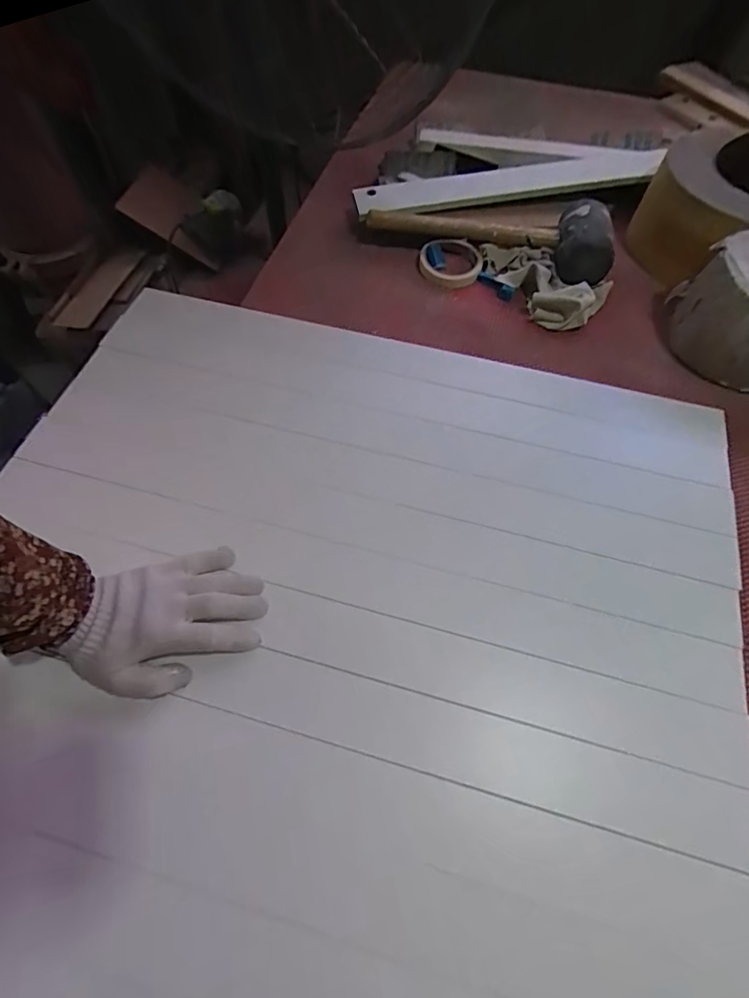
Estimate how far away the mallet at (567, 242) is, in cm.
69.4
